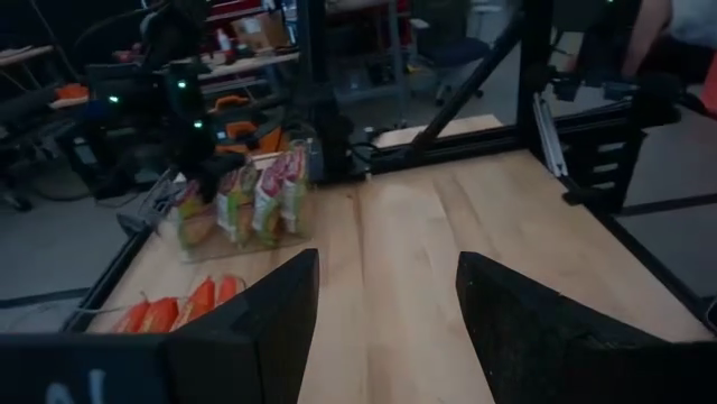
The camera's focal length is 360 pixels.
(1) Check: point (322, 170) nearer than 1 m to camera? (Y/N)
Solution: Y
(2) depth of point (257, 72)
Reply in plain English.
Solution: In camera coordinates, point (257, 72) has a depth of 2.87 m.
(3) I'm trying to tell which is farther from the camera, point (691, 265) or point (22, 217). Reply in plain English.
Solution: Comparing point (691, 265) with point (22, 217), the object at greater depth is point (22, 217).
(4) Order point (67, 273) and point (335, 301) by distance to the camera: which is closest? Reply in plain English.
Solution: Checking point (67, 273) against point (335, 301), the one with less depth is point (335, 301).
